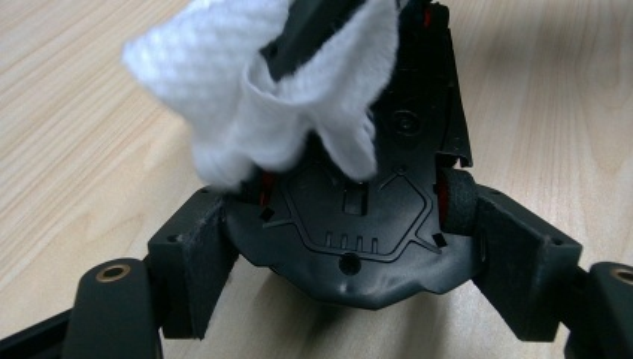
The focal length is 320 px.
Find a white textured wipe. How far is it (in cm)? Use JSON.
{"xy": [194, 60], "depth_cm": 6.6}
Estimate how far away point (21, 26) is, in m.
0.206
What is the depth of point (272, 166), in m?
0.076
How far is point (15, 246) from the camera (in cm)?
12.8
